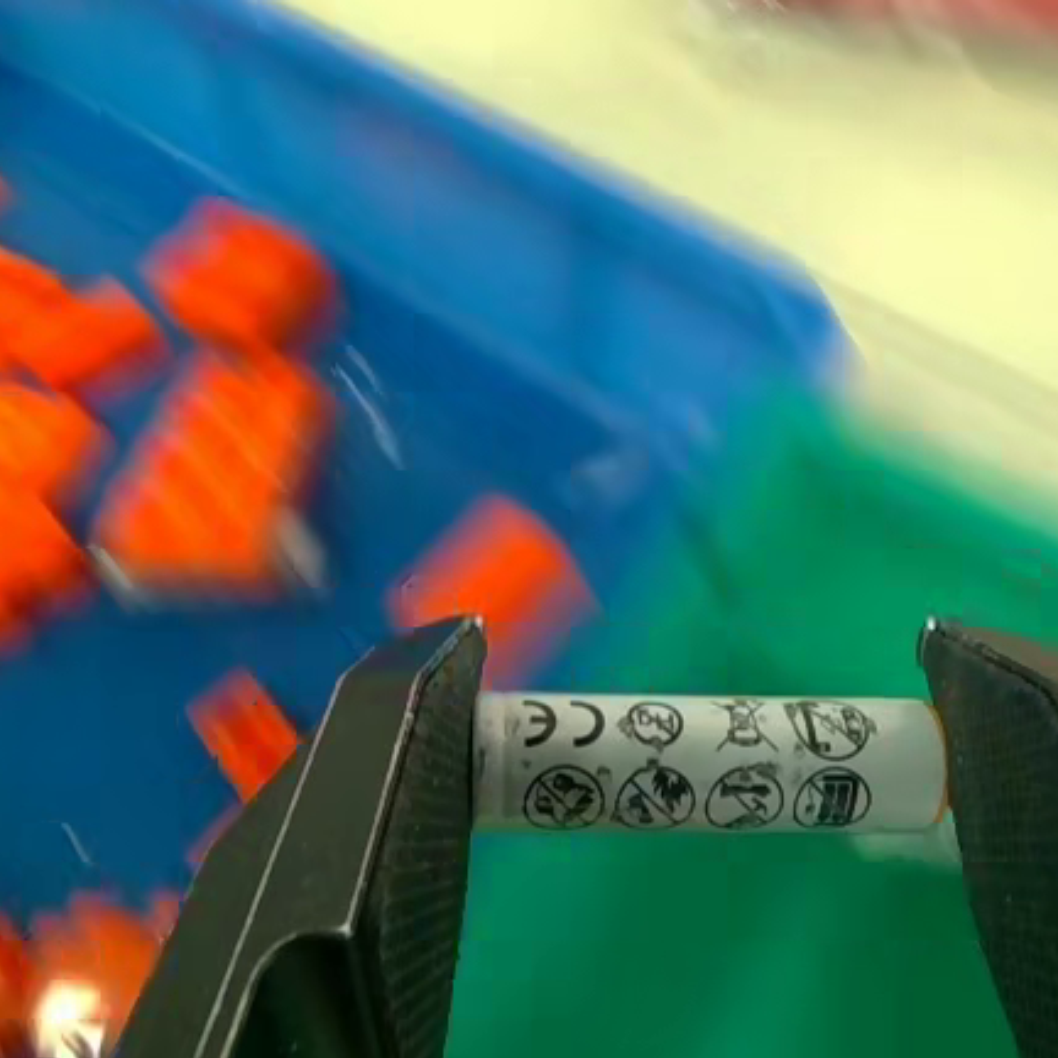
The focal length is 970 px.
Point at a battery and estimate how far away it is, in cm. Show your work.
Pixel: (706, 767)
Endpoints: (480, 762), (943, 766)
Apparent size = sqrt((943 - 480)^2 + (766 - 762)^2) = 463 px
Actual size ≈ 4.6 cm
Distance = focal length * actual size / apparent size = 970 * 4.6 / 463 = 9.6 cm
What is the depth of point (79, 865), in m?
0.186
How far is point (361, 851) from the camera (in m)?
0.063
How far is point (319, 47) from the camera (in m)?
0.217
